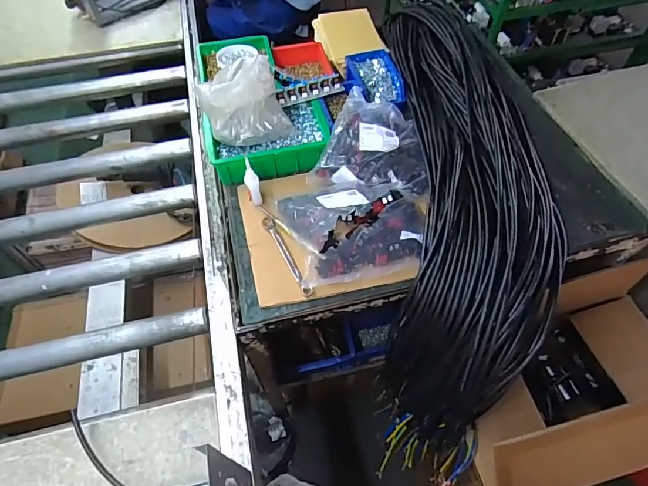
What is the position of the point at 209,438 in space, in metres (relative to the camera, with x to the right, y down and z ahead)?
(-0.168, 0.287, 0.620)

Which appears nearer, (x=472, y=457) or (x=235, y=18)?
(x=472, y=457)

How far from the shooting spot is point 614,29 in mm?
1638

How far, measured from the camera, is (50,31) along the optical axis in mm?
1286

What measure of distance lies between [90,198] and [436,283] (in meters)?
0.99

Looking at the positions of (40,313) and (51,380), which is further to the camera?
(40,313)

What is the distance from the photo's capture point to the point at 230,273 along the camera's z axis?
77.5 cm

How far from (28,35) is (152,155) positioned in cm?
70.3

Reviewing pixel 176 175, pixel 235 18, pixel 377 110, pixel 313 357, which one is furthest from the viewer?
pixel 235 18

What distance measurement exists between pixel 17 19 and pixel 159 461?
4.713 feet

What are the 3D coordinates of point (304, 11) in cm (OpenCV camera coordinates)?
(-7.3, -88.2, 160.4)

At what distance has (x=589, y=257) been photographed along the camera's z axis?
819 mm

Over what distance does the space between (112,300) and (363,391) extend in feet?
2.58

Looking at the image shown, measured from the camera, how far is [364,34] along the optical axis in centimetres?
113.4

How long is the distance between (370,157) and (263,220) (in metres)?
0.25

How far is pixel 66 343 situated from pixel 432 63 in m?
1.01

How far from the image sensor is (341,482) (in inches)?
49.68

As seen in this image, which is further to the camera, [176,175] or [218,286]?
[176,175]

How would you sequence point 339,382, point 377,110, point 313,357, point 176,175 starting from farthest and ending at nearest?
point 339,382 → point 176,175 → point 313,357 → point 377,110

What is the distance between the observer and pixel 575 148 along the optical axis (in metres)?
1.00

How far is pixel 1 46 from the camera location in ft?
4.08

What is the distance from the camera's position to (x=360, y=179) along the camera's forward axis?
0.84 meters

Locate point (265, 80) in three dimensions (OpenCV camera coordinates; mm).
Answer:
(-120, -330, 854)
